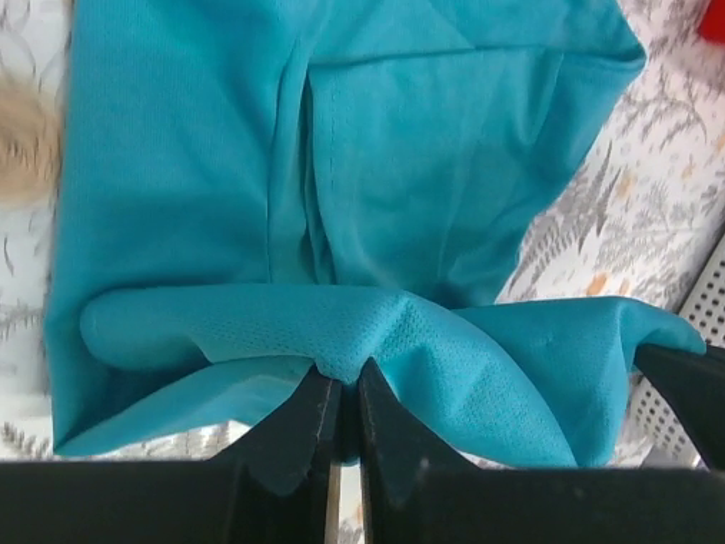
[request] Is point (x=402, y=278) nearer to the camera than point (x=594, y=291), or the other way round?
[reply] Looking at point (x=594, y=291) and point (x=402, y=278), what sits nearer the lens is point (x=402, y=278).
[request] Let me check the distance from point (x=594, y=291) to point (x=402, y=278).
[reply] The straight-line distance between point (x=594, y=291) and point (x=402, y=278) is 0.214 metres.
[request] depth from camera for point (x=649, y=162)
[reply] The camera sees point (x=649, y=162) at a depth of 0.389 metres.
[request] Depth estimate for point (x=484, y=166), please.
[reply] The camera is separated from point (x=484, y=166) by 0.288 metres.
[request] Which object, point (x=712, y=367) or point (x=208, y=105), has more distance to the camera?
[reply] Looking at point (x=712, y=367) and point (x=208, y=105), the one further back is point (x=712, y=367).
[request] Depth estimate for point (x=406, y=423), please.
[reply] The distance from the camera to point (x=406, y=423) is 0.094 metres.
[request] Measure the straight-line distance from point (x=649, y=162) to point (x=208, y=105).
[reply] distance from point (x=649, y=162) to point (x=208, y=105) is roughly 0.316 metres
